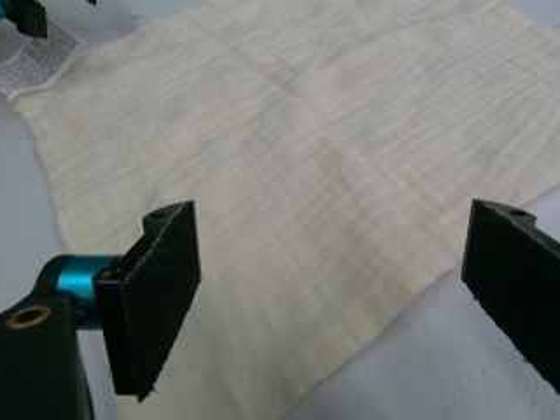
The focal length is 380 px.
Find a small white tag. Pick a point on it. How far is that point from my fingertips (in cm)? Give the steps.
Where the fingertips would meet: at (321, 231), depth ≈ 11.2 cm
Small white tag: at (30, 72), depth ≈ 26.9 cm
Ahead = object depth − fingertip depth = 26.9 − 11.2 = 15.7 cm
Right of the fingertips ≈ -19.5 cm
Down from the fingertips ≈ -10.4 cm
Straight-line distance = √(ahead² + right² + down²) = √(15.7² + (-19.5)² + (-10.4)²) = 27.1 cm
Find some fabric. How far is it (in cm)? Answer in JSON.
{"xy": [324, 116], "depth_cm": 20.8}
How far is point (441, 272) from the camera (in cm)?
14.4
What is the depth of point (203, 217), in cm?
17.5
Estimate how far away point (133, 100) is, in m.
0.242
